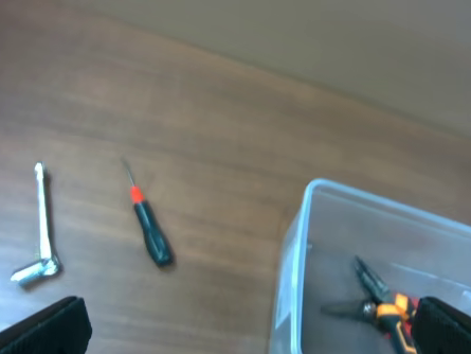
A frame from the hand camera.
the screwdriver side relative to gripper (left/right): Left
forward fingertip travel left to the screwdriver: 0.219 m
